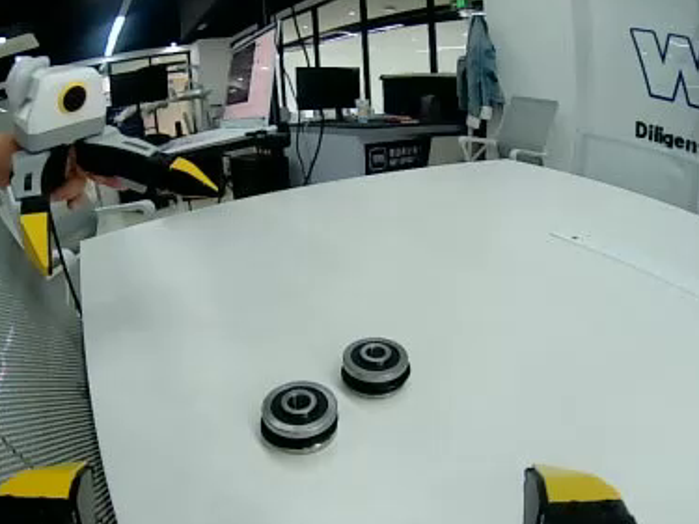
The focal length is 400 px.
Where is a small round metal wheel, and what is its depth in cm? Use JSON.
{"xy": [301, 416], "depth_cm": 19.9}
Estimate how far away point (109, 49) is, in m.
3.897
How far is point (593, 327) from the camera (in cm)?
26.1
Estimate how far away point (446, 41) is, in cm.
285.4
